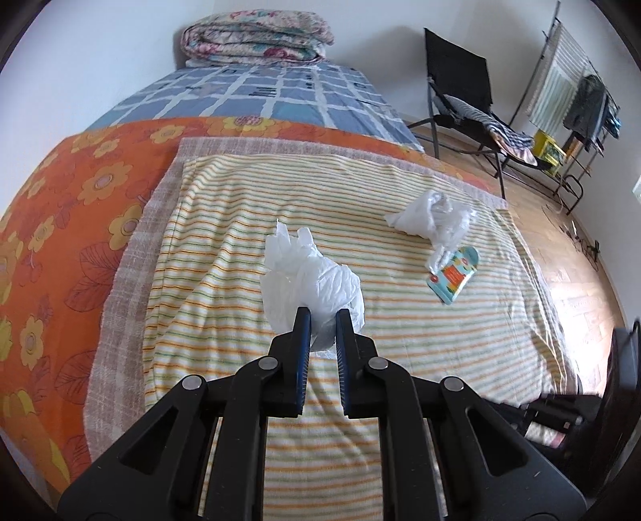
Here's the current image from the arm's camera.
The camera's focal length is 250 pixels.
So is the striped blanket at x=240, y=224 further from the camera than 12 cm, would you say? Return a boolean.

True

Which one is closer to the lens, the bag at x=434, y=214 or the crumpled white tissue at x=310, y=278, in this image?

The crumpled white tissue

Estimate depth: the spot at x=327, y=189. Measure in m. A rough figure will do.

About 0.31 m

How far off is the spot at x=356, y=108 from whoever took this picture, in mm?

About 646 mm

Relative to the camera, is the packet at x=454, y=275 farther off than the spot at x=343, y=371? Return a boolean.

True

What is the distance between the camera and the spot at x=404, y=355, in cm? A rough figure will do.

About 20 cm

